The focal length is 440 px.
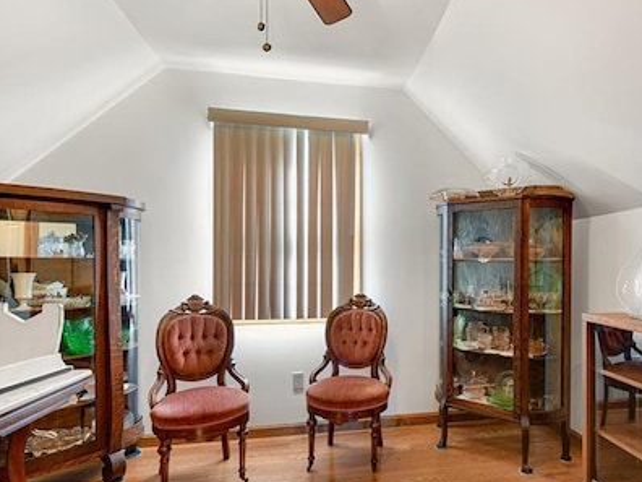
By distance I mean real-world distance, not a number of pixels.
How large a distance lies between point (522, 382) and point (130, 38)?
122 inches

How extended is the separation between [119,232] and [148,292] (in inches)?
21.4

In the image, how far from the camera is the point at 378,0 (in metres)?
2.24

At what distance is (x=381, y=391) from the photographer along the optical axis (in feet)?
8.60

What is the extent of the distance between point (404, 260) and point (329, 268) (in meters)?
0.57

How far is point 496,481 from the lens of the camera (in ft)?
7.60

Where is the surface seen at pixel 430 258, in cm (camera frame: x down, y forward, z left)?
(14, 327, -86)

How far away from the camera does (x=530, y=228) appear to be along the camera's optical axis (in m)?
2.55

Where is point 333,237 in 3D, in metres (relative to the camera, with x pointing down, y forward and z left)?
(-0.02, 3.22, -0.11)

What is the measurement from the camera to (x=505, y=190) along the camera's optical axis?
2591 mm

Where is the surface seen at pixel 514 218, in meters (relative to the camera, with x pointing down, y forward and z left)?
(-0.14, 2.57, -1.22)

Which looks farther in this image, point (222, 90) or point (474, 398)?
point (222, 90)

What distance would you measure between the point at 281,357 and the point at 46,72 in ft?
6.95

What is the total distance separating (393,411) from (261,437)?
964mm

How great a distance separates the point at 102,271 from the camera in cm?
274

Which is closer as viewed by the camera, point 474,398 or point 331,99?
point 474,398

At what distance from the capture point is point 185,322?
2904 mm

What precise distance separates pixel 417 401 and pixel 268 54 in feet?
8.69

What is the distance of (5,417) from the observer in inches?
57.5

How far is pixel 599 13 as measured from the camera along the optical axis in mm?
1546
